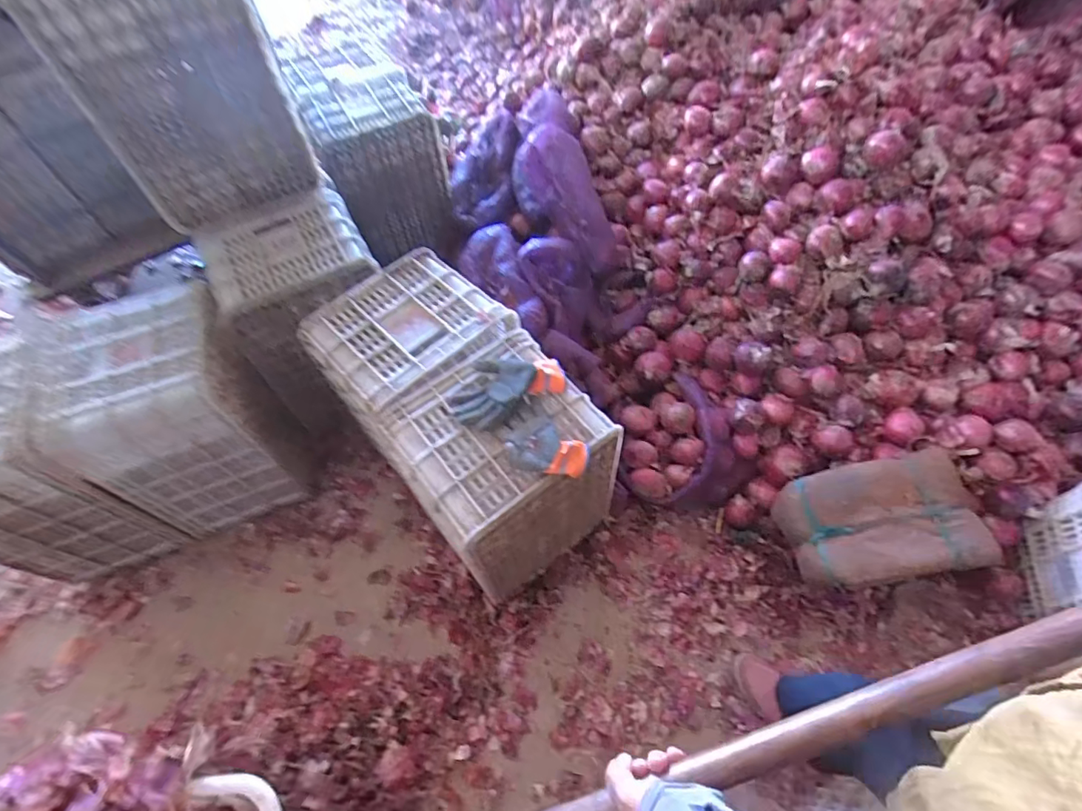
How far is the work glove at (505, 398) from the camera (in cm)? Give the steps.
Opposite edges: (451, 416), (554, 360)
True size: about 21.3 cm
Apparent size = sqrt((554 - 451)^2 + (416 - 360)^2) = 117 px
Focal length: about 520 px
Depth = focal length * true size / apparent size = 520 * 21.3 / 117 = 94.7 cm
